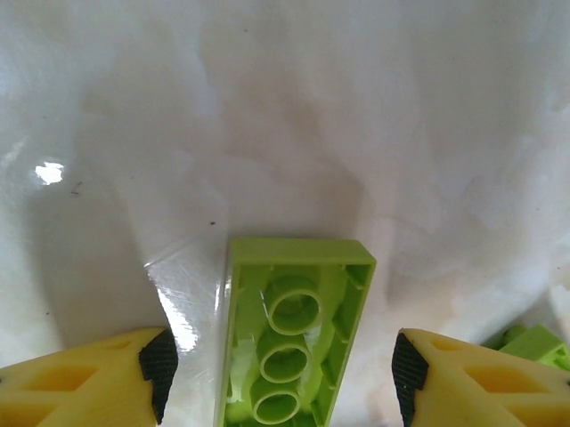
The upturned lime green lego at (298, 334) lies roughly 1.1 centimeters from the fingertips.
